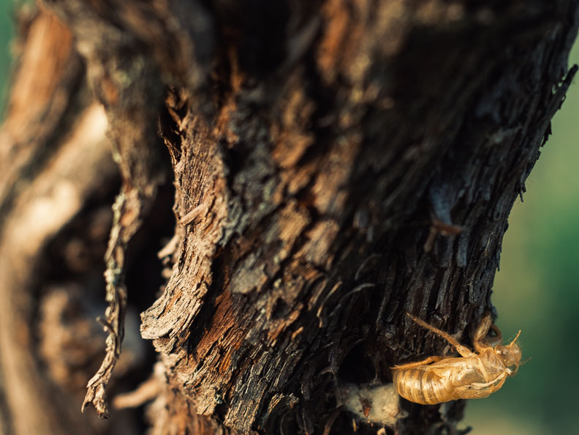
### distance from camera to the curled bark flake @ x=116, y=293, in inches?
9.6 inches

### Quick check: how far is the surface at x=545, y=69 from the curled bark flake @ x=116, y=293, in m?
0.110 meters

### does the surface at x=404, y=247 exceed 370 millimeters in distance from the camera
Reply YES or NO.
NO

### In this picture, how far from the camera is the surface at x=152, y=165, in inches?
8.7 inches

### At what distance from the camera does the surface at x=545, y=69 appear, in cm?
20.5 centimeters

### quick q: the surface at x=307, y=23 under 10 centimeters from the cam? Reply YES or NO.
NO

